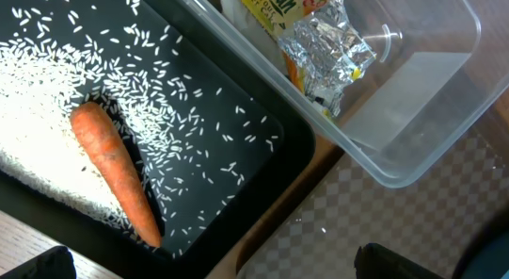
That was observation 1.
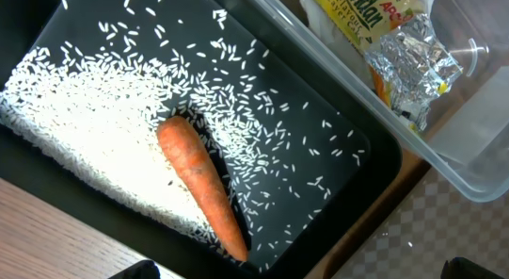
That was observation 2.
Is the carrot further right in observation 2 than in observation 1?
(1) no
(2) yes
(2) yes
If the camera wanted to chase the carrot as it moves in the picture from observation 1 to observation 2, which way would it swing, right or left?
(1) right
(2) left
(1) right
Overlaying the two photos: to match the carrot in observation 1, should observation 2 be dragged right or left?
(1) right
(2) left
(2) left
